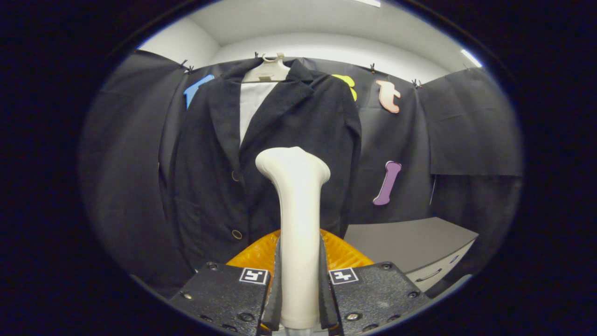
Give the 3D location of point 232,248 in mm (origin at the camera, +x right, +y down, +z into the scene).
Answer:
(-133, 166, 222)

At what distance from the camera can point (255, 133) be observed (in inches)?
9.56

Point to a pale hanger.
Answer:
(267, 69)

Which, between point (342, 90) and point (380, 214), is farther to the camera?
point (380, 214)

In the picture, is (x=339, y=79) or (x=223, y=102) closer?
(x=223, y=102)

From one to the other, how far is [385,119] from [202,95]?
880 mm

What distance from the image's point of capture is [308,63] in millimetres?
729

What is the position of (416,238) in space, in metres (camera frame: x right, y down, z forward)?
(0.356, 0.242, 0.316)

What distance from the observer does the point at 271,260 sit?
0.278 ft

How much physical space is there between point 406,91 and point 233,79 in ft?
3.625

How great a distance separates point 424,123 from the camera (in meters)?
0.707

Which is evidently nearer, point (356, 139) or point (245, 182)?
point (245, 182)

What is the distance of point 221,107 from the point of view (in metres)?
0.242

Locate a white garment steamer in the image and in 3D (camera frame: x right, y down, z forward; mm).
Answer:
(297,214), at (-4, 41, 118)

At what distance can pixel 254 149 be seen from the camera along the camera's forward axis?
25.1 cm

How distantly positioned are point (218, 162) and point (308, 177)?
18.3 cm

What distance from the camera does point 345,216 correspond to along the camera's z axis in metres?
0.262

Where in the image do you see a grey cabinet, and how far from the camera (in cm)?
(410, 245), 28.2 cm

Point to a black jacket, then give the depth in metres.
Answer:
[224,172], 0.236 metres

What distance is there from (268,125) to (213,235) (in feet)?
0.850

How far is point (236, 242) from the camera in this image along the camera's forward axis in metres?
0.224
